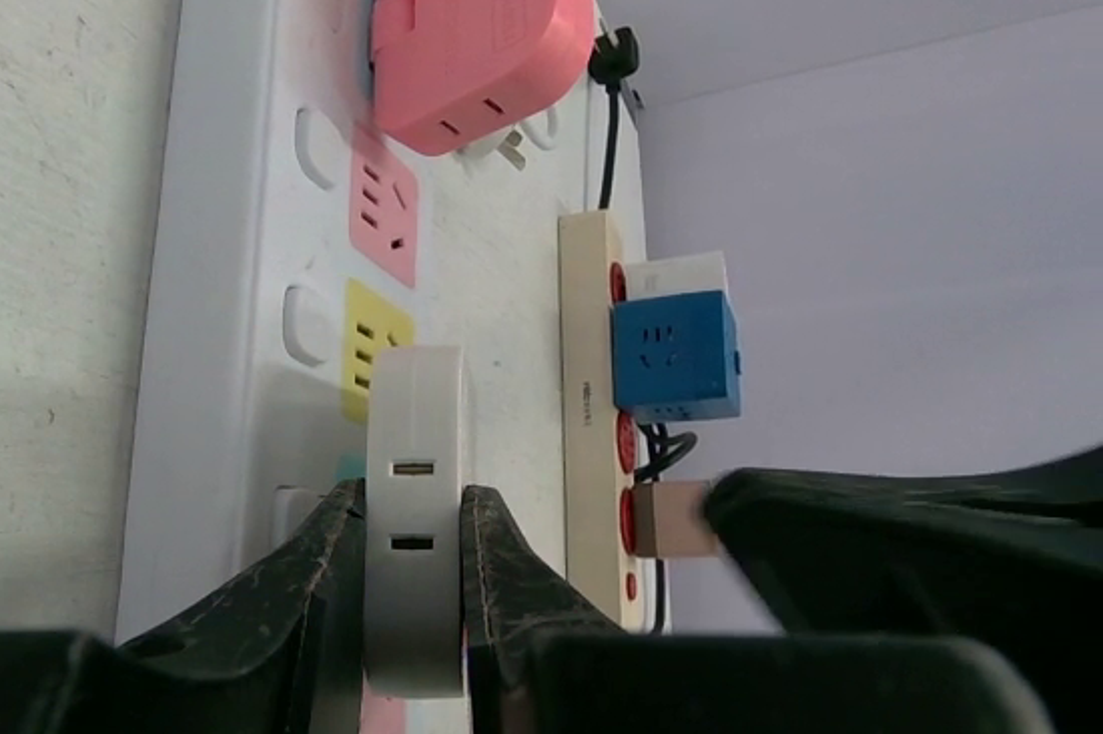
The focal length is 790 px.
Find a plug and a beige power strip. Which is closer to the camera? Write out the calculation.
Plug: at (614, 59), depth ≈ 57.3 cm
Beige power strip: at (602, 570), depth ≈ 41.6 cm
Depths: 41.6 < 57.3
Closer to the camera: beige power strip
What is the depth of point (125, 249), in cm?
16.2
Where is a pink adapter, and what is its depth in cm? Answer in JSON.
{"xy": [486, 5], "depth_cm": 17.3}
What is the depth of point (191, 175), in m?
0.166
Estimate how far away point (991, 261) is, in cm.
68.0
